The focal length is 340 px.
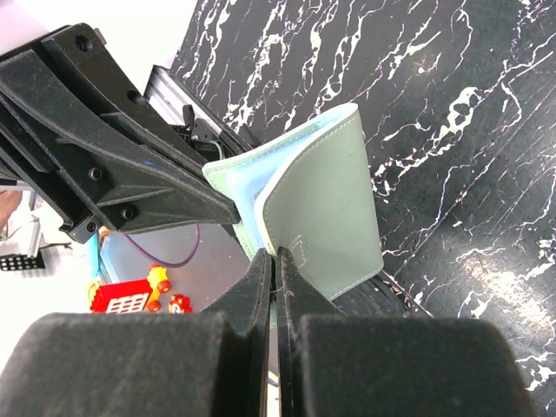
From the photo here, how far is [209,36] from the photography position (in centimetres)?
60.5

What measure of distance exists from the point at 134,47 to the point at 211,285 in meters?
0.500

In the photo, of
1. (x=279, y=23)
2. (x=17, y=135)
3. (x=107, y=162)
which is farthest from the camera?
(x=279, y=23)

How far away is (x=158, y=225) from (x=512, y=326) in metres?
0.310

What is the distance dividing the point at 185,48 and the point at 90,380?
73.2cm

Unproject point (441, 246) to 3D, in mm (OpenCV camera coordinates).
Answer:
(164, 34, 340)

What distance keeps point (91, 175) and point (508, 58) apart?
13.80 inches

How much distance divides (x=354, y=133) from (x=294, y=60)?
35.8cm

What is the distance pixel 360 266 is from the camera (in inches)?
7.37

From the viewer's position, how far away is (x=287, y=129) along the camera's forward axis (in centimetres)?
48.0

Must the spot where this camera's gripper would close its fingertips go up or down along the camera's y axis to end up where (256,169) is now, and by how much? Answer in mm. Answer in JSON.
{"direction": "up", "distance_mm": 39}

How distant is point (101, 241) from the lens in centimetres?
93.2

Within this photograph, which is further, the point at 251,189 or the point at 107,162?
the point at 107,162

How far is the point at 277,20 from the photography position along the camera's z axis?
0.494m

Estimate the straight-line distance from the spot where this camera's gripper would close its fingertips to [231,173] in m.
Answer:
0.043

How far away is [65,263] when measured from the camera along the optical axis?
247.1 centimetres

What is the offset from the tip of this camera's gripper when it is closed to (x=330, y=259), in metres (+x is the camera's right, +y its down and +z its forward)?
(0.028, 0.005, 0.026)

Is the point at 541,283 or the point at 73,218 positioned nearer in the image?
the point at 73,218

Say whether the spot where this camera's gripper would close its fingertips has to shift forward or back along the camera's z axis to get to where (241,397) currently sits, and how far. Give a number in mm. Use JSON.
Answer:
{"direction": "back", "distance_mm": 97}

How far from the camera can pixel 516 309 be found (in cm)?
29.7

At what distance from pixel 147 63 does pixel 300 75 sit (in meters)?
0.426

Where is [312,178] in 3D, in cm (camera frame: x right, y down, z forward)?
(1.5, -1.5, 15.0)

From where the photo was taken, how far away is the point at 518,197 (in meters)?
0.297

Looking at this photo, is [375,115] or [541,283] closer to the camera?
[541,283]

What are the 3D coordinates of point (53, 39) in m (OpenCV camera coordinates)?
(-0.102, -0.078, 0.153)

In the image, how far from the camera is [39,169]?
0.541 feet

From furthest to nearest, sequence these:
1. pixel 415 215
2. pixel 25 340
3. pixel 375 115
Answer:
pixel 375 115 → pixel 415 215 → pixel 25 340
